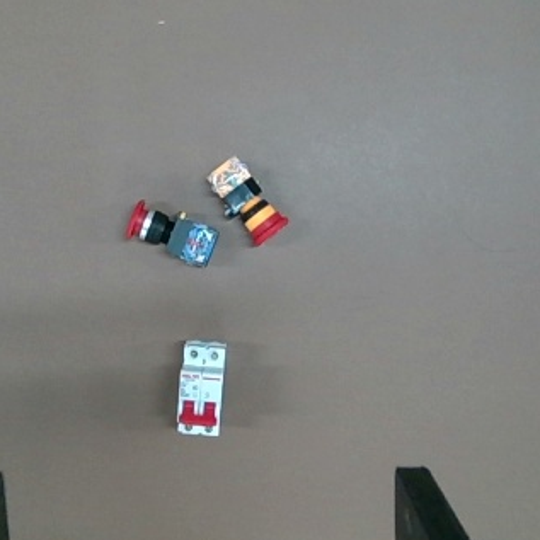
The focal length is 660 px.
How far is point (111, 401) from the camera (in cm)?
60.7
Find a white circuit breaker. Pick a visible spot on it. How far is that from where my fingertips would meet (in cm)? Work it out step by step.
Where the fingertips would meet: pixel (200, 481), depth ~ 16.4 cm
White circuit breaker: pixel (200, 389), depth ~ 54.3 cm
Ahead = object depth - fingertip depth = 54.3 - 16.4 = 37.9 cm
Right of the fingertips ~ -2.5 cm
Down from the fingertips ~ 6.2 cm
Straight-line distance = sqrt(ahead**2 + right**2 + down**2) = sqrt(37.9**2 + (-2.5)**2 + 6.2**2) = 38.5 cm
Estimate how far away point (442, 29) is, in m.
0.60
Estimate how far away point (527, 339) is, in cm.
60.5
